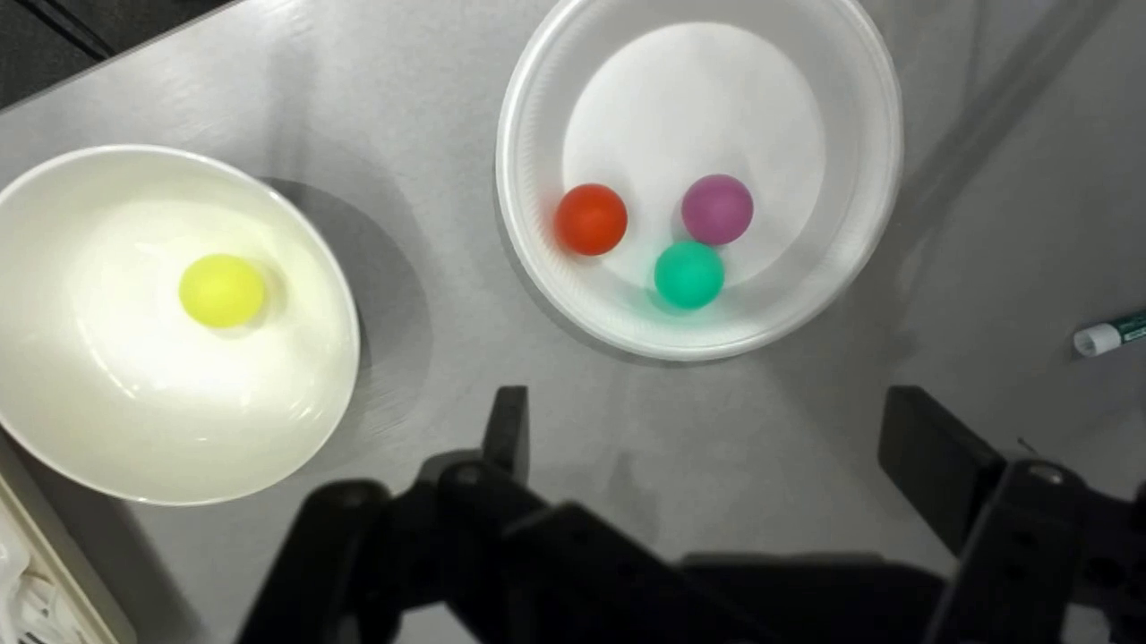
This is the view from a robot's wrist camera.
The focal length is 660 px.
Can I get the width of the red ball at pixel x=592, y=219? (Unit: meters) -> About 0.044 meters
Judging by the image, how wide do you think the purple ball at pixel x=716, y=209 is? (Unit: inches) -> About 1.5 inches
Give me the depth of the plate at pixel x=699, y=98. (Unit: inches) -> About 14.5 inches
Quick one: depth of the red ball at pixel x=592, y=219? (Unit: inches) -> About 13.9 inches
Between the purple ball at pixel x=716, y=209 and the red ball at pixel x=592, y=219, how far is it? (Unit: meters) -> About 0.066 meters
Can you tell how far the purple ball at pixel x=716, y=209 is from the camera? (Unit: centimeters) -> About 35.0 centimeters
